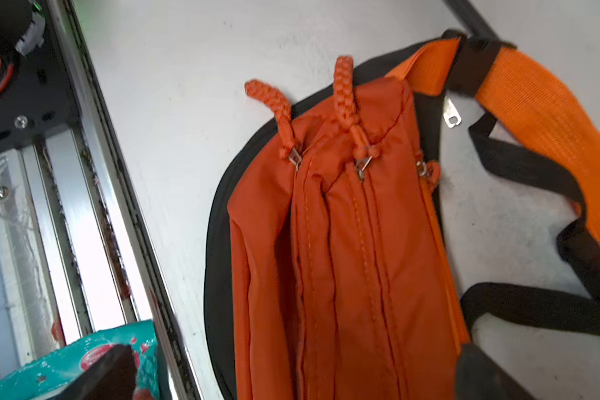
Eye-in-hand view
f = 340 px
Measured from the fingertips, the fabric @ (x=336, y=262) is 4.6 inches away.
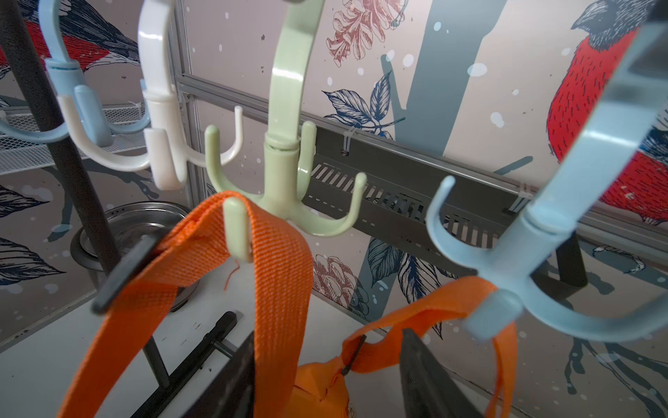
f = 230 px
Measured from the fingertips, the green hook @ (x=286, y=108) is 3.6 inches away.
